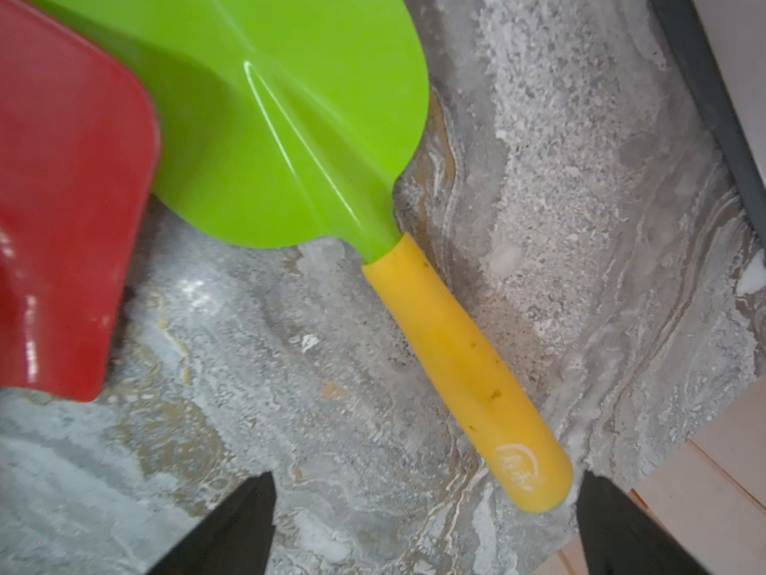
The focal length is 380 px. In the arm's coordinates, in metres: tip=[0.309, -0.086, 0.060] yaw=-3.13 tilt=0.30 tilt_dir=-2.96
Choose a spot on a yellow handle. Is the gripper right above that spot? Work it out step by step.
Yellow handle: pixel (466, 371)
Where the gripper would land: (393, 374)
Gap right in the image: about 0.018 m
Gap up in the image: about 0.016 m
Image right, in the arm's axes = (cos(yaw), sin(yaw)) = (cos(-3.13), sin(-3.13)) = (-1.000, -0.012)
Image up, in the arm's axes = (-sin(yaw), cos(yaw)) = (0.012, -1.000)
Move = gap right * image right + gap up * image up = 0.018 * (-1.000, -0.012) + 0.016 * (0.012, -1.000) = (-0.018, -0.016) m
New position = tip + move = (0.309, -0.086) + (-0.018, -0.016) = (0.291, -0.102) m
Length of the move = sqrt((-0.018)^2 + (-0.016)^2) = 0.024 m
Lined up (within 0.02 m)? 0.024 >= 0.02, so no
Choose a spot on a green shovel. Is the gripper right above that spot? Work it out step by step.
Green shovel: pixel (262, 95)
Where the gripper would land: (393, 374)
Gap right in the image: about -0.030 m
Gap up in the image: about 0.086 m
Image right, in the arm's axes = (cos(yaw), sin(yaw)) = (cos(-3.13), sin(-3.13)) = (-1.000, -0.012)
Image up, in the arm's axes = (-sin(yaw), cos(yaw)) = (0.012, -1.000)
Move = gap right * image right + gap up * image up = -0.030 * (-1.000, -0.012) + 0.086 * (0.012, -1.000) = (0.031, -0.086) m
New position = tip + move = (0.309, -0.086) + (0.031, -0.086) = (0.340, -0.172) m
Length of the move = sqrt(0.031^2 + (-0.086)^2) = 0.091 m
Lined up (within 0.02 m)? 0.091 >= 0.02, so no
